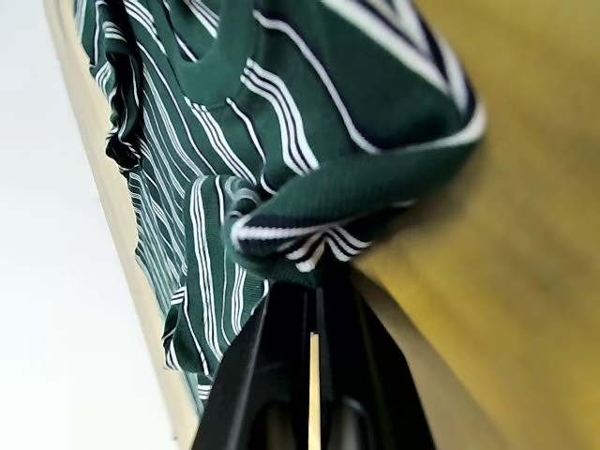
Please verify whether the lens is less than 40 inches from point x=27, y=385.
Yes

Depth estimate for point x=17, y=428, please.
About 23.5 inches.

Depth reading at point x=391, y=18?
2.1 inches from the camera.

